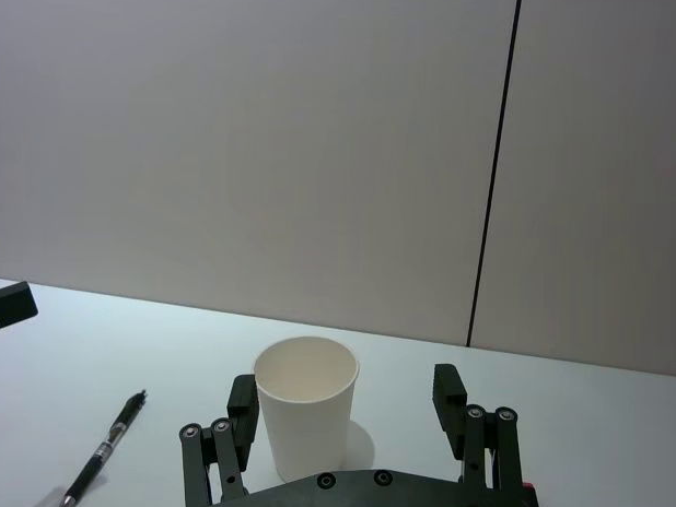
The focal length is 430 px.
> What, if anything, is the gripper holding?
Nothing; its fingers are open
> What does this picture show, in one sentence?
It shows an open black gripper positioned around a white cup on a white tabletop, with a pen lying nearby.
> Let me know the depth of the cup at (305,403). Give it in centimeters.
31.5 cm
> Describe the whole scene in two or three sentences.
A white cup stands on a white table between the open black fingers of a gripper, and a dark pen lies on the table to the left. Behind the table is a plain light-grey wall or panel with a thin dark line running down it on the right. Part of another black object pokes in at the left edge.
